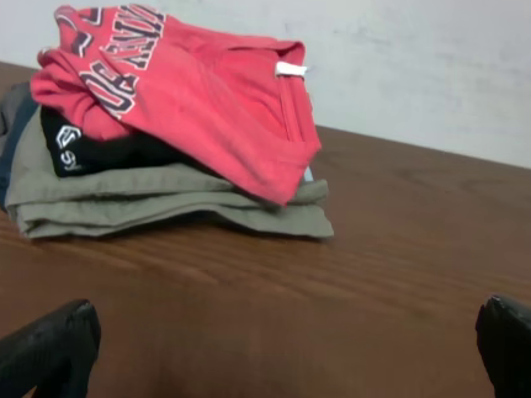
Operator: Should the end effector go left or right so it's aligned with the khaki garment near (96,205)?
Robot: Left
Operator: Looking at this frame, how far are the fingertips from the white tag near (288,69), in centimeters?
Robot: About 29.7 cm
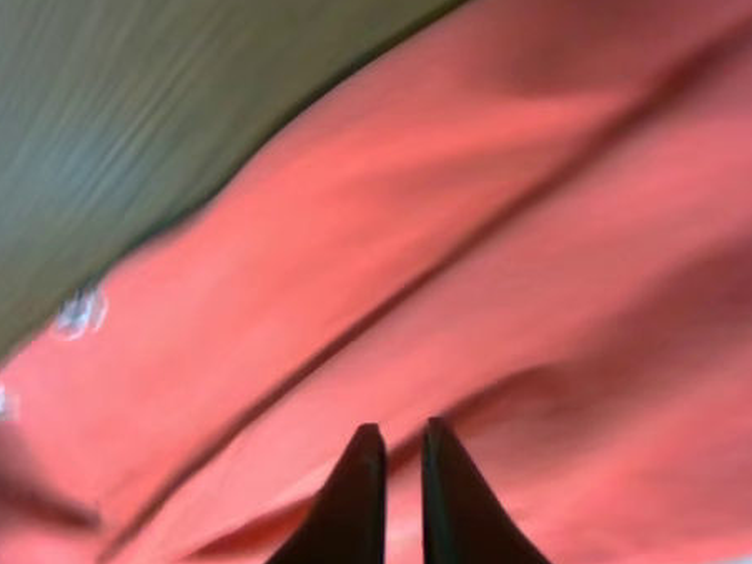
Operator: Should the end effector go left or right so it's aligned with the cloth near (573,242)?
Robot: Right
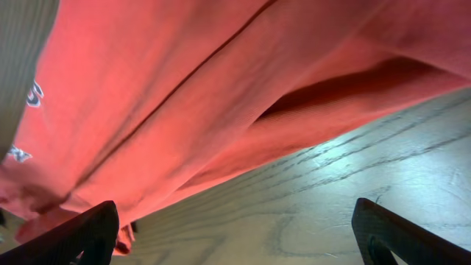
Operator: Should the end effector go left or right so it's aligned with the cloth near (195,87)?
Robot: Left
